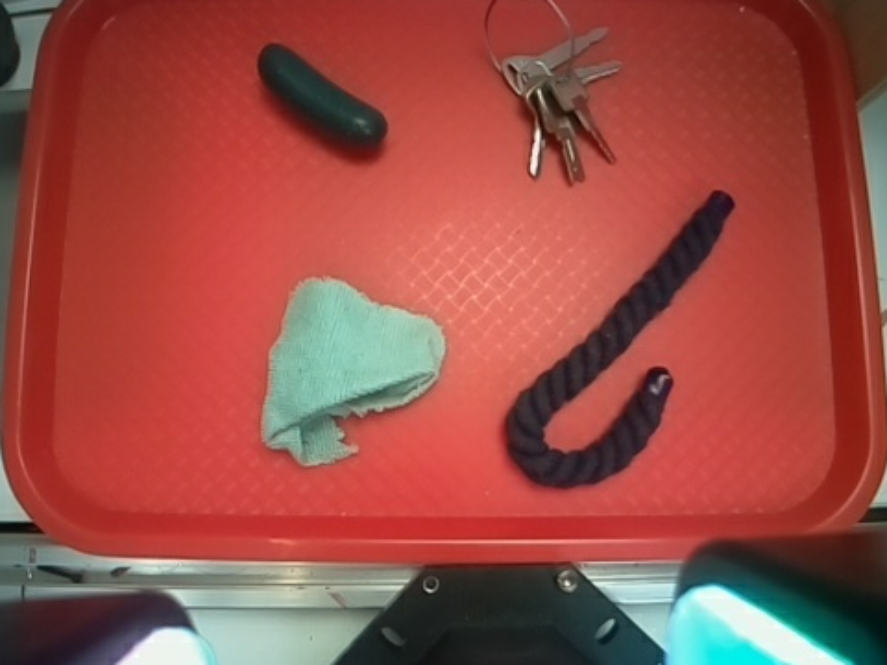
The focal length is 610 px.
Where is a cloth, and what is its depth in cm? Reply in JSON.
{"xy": [346, 370], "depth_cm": 28.4}
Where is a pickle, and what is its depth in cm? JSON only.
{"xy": [320, 96], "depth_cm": 29.6}
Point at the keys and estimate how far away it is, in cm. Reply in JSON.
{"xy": [557, 91], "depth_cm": 31.1}
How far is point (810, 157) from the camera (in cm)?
31.7
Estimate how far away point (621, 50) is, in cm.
31.9
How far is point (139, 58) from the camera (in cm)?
31.6
